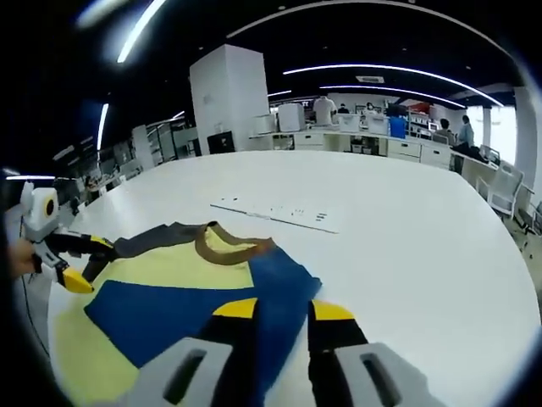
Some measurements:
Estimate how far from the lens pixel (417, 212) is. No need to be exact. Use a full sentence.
Along the camera's viewing axis, pixel (417, 212) is 27 cm out.

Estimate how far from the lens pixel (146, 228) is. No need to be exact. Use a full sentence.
Along the camera's viewing axis, pixel (146, 228) is 34 cm out.

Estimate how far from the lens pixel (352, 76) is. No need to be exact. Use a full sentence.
Along the camera's viewing axis, pixel (352, 76) is 409 cm out.

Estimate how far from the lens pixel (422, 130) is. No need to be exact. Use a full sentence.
Along the camera's viewing axis, pixel (422, 130) is 343 cm out.

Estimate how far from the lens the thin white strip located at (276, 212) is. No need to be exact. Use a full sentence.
Along the camera's viewing axis, the thin white strip located at (276, 212) is 33 cm out.

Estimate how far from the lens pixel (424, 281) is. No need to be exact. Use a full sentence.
Along the camera's viewing axis, pixel (424, 281) is 15 cm out.

